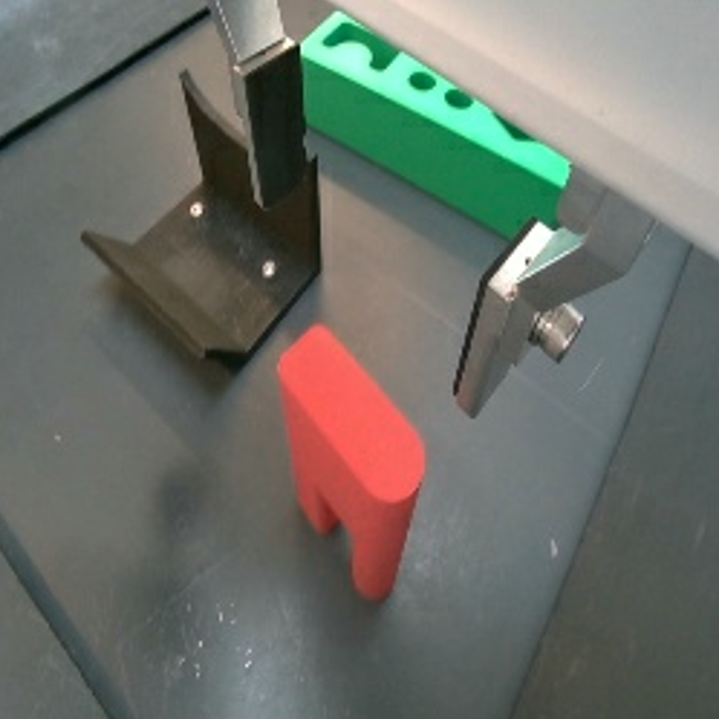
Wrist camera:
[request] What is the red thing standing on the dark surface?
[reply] A red block with two legs
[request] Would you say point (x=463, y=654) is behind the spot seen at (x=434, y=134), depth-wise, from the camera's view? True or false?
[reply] false
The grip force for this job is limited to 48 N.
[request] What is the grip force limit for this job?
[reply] 48 N
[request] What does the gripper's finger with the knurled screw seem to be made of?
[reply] It seems to be made mostly of metal.
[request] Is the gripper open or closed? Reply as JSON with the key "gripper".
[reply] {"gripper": "open"}
